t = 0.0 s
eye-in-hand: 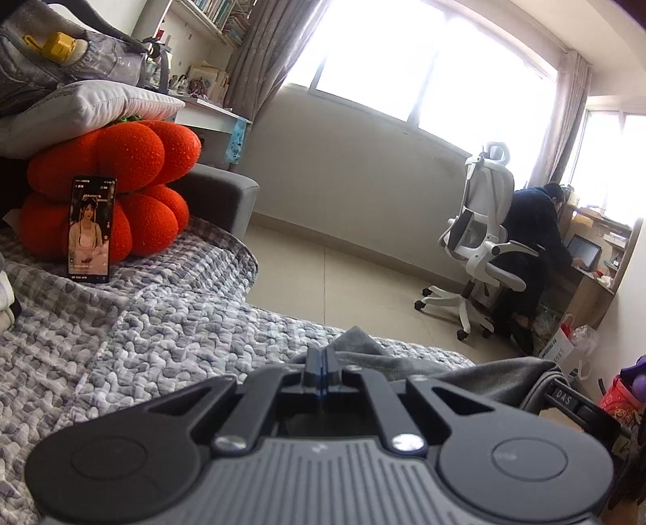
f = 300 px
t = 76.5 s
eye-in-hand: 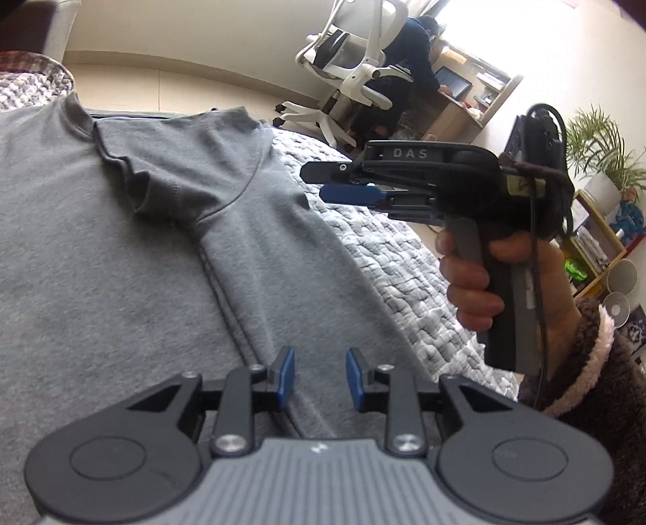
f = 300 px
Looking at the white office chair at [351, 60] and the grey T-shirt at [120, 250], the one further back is the white office chair.
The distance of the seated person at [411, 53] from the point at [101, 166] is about 1.8 meters.
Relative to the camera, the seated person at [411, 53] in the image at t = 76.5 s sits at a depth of 1.3 meters.
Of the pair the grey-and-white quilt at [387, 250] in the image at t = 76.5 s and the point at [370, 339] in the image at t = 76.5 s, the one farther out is the grey-and-white quilt at [387, 250] in the image at t = 76.5 s.
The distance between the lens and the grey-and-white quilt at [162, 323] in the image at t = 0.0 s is 0.3 meters.
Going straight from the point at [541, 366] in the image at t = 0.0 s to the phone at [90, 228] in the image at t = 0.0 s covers 0.6 meters.
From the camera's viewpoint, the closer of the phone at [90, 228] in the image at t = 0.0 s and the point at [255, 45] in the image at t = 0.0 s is the phone at [90, 228] in the image at t = 0.0 s.
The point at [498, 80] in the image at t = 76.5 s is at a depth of 1.4 meters.
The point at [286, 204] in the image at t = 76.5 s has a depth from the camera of 0.2 meters.
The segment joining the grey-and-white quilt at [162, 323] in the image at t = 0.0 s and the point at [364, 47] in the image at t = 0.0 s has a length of 2.3 meters.
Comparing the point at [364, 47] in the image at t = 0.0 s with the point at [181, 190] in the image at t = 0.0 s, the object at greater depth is the point at [364, 47] in the image at t = 0.0 s.
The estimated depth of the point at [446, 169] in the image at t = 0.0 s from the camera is 2.0 meters.
